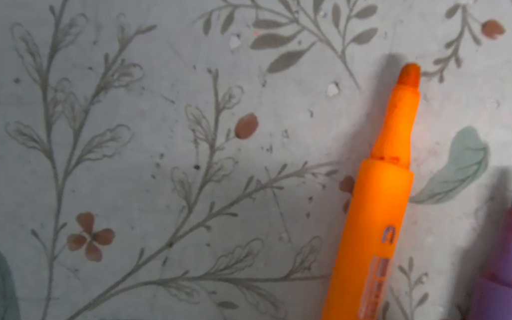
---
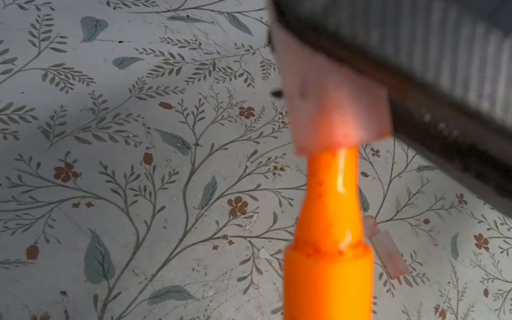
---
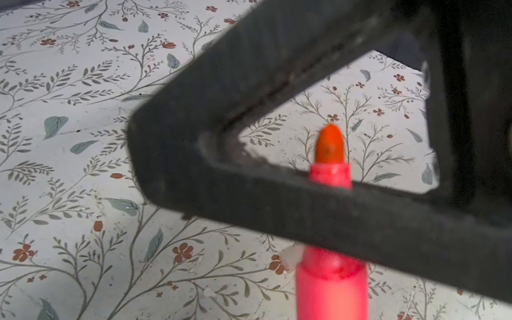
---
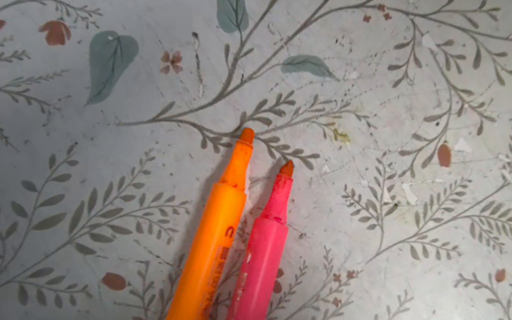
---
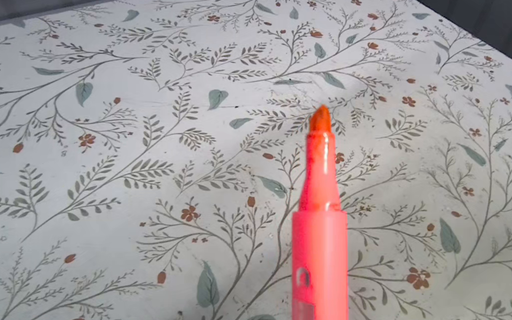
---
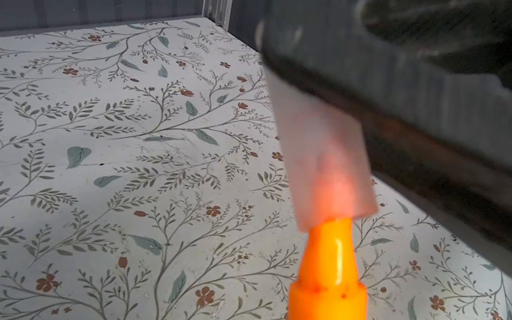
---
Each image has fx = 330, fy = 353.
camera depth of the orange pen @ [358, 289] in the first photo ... 0.083 metres
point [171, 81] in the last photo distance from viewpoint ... 0.505 metres
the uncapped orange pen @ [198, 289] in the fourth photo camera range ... 0.132 metres
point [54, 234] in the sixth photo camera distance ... 0.290 metres
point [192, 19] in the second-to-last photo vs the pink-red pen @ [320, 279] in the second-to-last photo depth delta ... 0.375 metres
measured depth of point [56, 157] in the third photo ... 0.334 metres
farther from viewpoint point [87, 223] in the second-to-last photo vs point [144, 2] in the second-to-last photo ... Point [144, 2] in the second-to-last photo
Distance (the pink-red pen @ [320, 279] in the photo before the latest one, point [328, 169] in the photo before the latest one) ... 0.027 metres
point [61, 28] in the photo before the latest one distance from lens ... 0.428 metres
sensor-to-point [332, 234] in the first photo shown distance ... 0.097 metres
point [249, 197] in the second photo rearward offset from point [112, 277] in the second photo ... 0.053 metres
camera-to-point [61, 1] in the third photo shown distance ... 0.528 metres
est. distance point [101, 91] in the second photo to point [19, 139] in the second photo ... 0.062 metres
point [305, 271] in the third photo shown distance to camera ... 0.062 metres
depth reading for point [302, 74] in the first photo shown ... 0.102 metres
